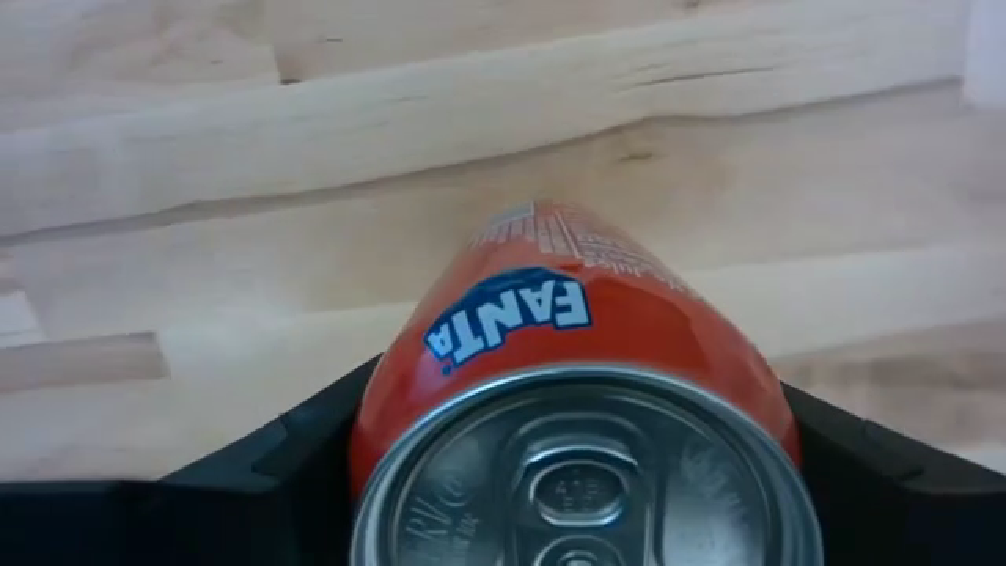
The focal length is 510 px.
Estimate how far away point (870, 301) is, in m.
0.191
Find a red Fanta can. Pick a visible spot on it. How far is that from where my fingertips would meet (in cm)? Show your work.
Where the fingertips would meet: at (554, 376), depth ≈ 11.0 cm
Red Fanta can: at (574, 433), depth ≈ 6.3 cm
Forward = object depth - fingertip depth = 6.3 - 11.0 = -4.7 cm
Right of the fingertips ≈ -0.2 cm
Down from the fingertips ≈ -0.1 cm
Distance = √(forward² + right² + down²) = √((-4.7)² + (-0.2)² + (-0.1)²) = 4.7 cm
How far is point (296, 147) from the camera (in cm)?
19.0
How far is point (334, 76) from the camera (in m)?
0.182
